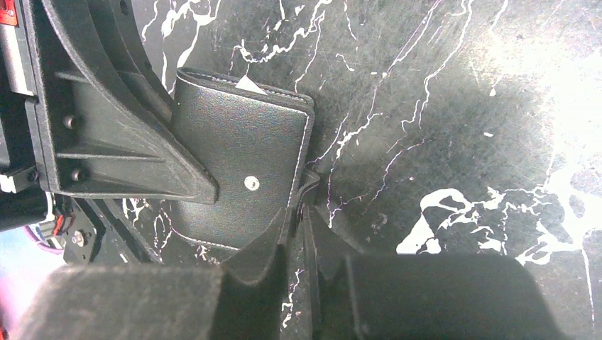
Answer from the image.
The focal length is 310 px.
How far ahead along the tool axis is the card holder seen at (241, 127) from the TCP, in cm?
Approximately 3.5 centimeters.
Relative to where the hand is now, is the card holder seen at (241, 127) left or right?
Pretty sure it's left.
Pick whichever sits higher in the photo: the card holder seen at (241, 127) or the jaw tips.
The card holder seen at (241, 127) is higher in the photo.
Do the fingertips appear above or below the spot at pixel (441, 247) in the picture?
In the picture, the fingertips are above the spot at pixel (441, 247).
